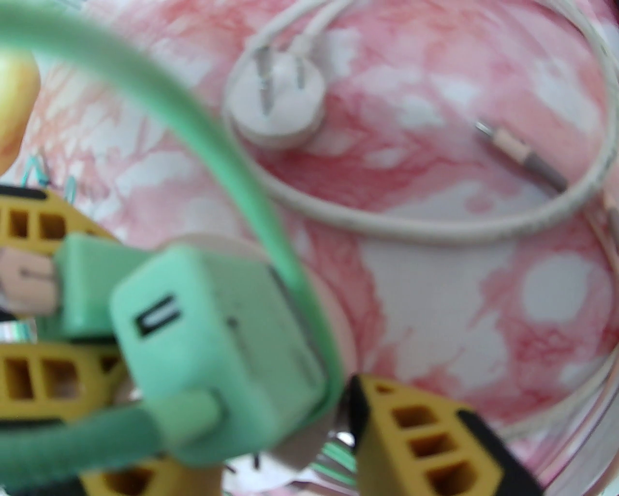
**how far do my fingers have to go to hit the white plug, each way
1) 0.007 metres left; 0.078 metres down; 0.059 metres forward
2) 0.007 metres left; 0.078 metres up; 0.059 metres forward**
2)

